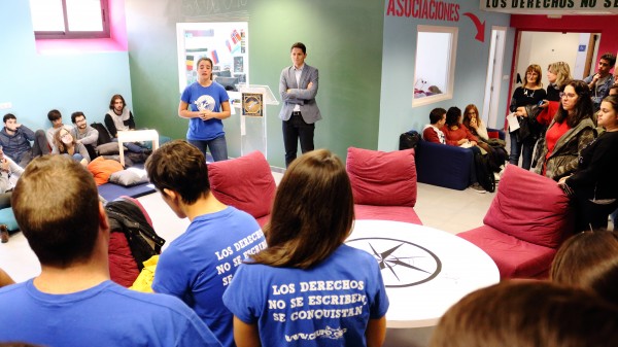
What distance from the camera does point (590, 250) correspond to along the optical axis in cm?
122

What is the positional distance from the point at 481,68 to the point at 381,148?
3.06 m

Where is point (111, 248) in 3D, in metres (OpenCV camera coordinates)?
(-1.02, 0.39, 2.56)

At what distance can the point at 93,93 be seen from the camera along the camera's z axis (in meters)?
8.05

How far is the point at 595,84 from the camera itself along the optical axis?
232 inches

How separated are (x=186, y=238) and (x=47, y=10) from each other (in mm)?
7392

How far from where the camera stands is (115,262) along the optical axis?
256 centimetres

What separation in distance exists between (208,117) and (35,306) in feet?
14.0

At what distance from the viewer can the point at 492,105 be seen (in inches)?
372

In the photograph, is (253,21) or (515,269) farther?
(253,21)

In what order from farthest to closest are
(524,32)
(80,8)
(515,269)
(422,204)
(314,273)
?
(524,32) → (80,8) → (422,204) → (515,269) → (314,273)

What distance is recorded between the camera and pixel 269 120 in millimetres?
6996

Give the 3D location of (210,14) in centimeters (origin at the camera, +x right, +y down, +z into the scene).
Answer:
(-143, -230, 714)

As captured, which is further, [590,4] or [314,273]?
[590,4]

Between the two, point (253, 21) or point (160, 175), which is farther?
point (253, 21)

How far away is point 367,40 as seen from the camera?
5.95 meters

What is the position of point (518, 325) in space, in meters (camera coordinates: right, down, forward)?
(0.25, 0.18, 0.58)

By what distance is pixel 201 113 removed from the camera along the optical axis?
17.2 feet

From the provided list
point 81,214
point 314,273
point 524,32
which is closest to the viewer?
point 81,214

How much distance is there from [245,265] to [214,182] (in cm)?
252

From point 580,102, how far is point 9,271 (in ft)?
16.8

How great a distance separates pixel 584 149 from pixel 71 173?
12.2ft

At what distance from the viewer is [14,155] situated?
22.1 feet
